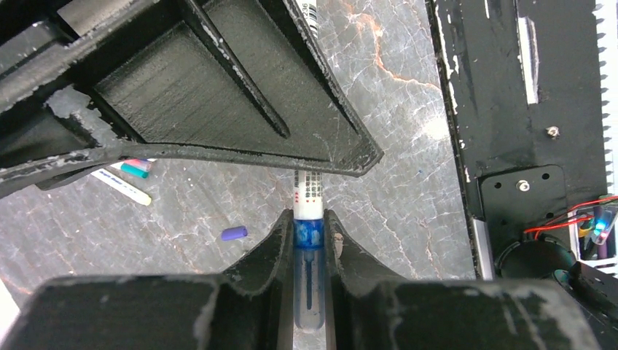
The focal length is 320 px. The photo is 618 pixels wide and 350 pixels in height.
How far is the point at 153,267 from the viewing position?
1.413 feet

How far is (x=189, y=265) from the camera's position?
1.366 ft

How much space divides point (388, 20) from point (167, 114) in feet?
0.818

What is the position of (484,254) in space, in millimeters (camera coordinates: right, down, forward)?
(179, 82, 329)

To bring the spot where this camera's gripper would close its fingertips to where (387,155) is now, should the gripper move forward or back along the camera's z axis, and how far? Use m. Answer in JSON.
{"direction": "forward", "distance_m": 0.169}

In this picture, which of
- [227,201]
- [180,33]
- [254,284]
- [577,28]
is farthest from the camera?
[227,201]

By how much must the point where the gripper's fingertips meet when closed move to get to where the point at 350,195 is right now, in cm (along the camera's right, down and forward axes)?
(4.2, 0.2, 19.0)

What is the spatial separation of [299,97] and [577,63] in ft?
0.919

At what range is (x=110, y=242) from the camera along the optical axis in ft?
1.418

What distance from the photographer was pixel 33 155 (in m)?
0.078

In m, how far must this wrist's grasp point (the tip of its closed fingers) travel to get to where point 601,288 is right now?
0.204

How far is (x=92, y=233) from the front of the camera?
434 millimetres

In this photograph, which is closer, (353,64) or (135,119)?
(135,119)

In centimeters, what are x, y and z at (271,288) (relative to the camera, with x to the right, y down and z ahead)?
(-0.8, 2.2, 6.2)

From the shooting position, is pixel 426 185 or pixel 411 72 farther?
pixel 426 185

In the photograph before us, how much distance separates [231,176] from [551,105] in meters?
0.320

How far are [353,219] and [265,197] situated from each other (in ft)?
0.334

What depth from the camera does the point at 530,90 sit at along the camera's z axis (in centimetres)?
27.1

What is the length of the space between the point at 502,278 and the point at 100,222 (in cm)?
49.1

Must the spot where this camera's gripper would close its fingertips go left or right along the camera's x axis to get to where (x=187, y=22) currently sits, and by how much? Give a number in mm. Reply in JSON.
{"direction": "left", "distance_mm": 34}

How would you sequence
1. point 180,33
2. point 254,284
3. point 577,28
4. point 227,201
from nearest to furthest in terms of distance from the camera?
point 254,284 < point 180,33 < point 577,28 < point 227,201

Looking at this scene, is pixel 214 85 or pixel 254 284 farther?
pixel 214 85

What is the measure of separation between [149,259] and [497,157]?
0.440m

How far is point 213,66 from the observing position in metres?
0.093

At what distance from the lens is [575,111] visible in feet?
0.882

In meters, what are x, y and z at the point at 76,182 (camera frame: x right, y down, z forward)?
(-0.312, 0.009, 0.411)

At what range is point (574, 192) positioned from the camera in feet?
0.948
